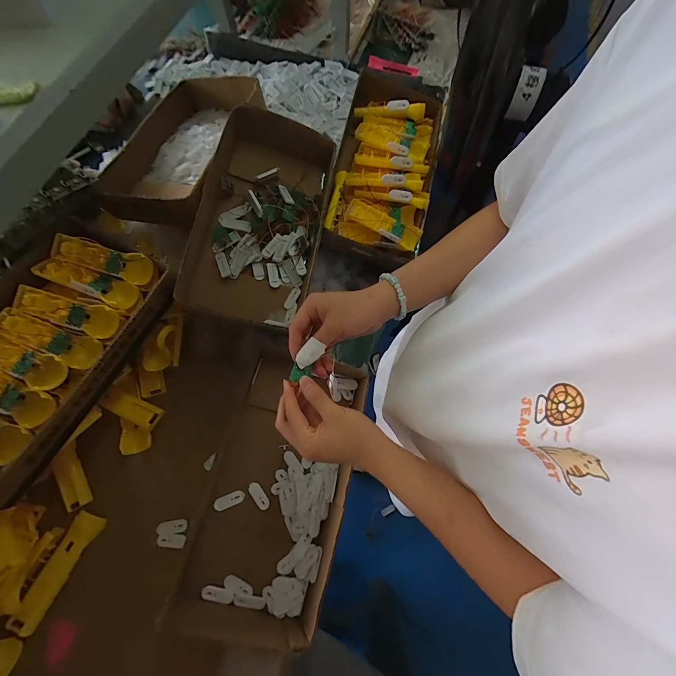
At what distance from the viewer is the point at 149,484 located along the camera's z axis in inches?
23.67

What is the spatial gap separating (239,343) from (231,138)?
39.7 cm

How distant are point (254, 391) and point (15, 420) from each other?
33.8 centimetres

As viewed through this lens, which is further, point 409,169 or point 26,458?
point 409,169

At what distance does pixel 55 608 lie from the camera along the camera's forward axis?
50.1 centimetres

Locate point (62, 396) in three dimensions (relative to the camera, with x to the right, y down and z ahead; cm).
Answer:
(-42.8, 9.1, 49.8)

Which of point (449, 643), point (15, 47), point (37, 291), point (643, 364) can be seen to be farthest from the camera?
point (449, 643)

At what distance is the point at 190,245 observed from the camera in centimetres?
56.0

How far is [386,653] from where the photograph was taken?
103.9cm

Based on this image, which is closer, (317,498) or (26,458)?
(26,458)

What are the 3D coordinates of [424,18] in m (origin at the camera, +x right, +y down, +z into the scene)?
(0.316, -1.163, 1.167)

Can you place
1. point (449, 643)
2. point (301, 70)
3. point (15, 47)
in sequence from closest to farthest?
point (15, 47)
point (301, 70)
point (449, 643)

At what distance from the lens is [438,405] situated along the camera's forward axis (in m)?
0.30

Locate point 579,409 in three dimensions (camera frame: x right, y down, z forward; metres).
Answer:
(0.129, 0.038, 0.172)

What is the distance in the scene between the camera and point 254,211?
65.1 centimetres

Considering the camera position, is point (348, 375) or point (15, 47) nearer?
point (15, 47)

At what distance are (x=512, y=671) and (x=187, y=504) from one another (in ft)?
3.81

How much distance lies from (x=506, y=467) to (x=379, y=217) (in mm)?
561

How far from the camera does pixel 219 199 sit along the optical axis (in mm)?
633

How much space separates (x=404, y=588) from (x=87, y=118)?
1.52 metres

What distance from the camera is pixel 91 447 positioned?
57.9 centimetres

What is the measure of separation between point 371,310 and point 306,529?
1.364ft

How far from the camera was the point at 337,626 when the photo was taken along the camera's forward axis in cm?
107.7
